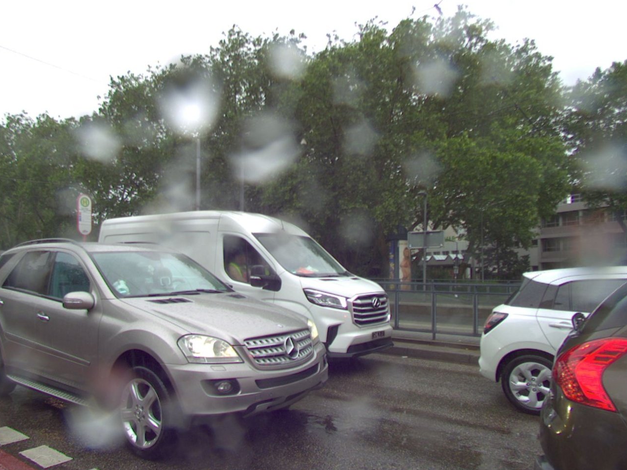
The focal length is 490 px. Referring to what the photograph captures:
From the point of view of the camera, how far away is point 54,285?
4642 millimetres

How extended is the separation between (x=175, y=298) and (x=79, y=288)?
3.20 feet

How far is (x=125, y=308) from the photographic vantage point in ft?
12.7

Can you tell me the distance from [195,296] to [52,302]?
1.43m

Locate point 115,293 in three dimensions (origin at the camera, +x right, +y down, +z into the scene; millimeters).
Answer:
(-1666, 477, 3954)

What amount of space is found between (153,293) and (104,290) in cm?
71

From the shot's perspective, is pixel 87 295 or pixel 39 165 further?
pixel 39 165

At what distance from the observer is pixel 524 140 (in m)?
32.8

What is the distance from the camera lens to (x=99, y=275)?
4.27 m

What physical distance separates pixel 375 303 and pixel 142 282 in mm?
3196

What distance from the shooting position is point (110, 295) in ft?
13.4

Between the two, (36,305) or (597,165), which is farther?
(597,165)

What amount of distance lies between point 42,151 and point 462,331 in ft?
169

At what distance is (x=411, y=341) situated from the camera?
9.01 meters

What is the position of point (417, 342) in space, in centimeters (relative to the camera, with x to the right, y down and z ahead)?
(181, 185, 895)

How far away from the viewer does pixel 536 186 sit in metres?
30.7

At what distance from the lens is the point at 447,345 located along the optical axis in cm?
865

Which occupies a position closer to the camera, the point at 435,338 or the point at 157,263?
the point at 157,263

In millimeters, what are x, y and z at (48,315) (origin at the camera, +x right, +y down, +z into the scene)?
(-2468, 728, 4269)

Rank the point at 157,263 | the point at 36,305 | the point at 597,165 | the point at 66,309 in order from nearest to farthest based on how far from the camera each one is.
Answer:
the point at 66,309, the point at 36,305, the point at 157,263, the point at 597,165

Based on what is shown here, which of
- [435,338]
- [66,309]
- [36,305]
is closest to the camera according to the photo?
[66,309]

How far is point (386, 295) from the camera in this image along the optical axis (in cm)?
734

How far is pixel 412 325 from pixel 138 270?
693 centimetres
